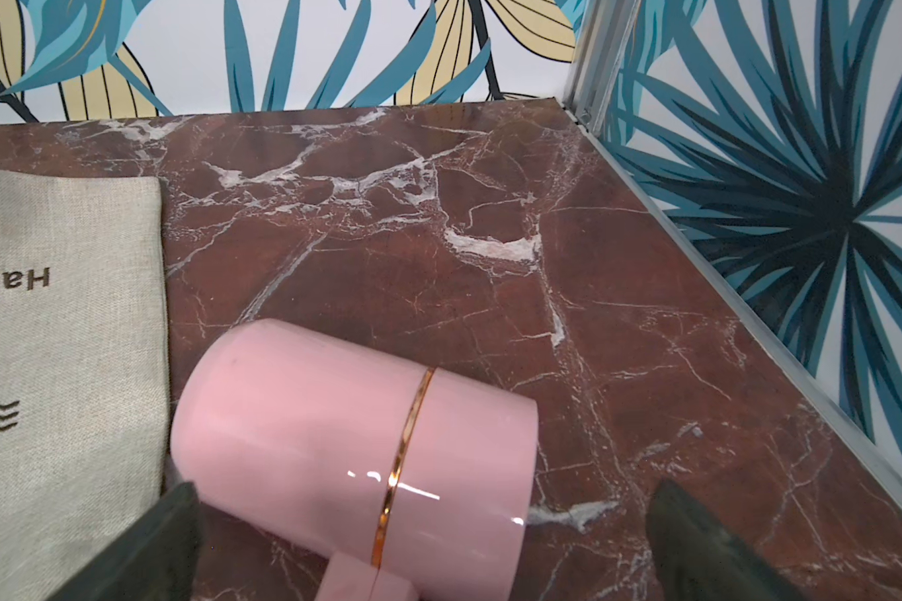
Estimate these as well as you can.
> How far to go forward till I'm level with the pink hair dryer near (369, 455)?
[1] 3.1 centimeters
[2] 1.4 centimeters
[1]
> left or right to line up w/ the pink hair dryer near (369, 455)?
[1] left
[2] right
[1]
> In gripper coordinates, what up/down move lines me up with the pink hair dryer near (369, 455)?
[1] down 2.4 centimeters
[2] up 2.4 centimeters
[1]
